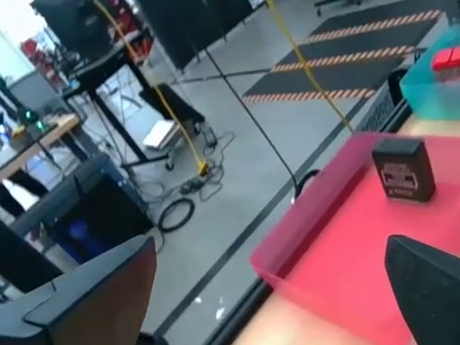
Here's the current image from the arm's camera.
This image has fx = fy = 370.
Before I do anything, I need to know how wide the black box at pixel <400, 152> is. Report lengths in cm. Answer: roughly 6.1 cm
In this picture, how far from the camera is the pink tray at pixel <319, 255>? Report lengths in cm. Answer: Depth: 48.3 cm.
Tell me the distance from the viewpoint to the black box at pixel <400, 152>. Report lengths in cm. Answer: Looks like 43.4 cm.
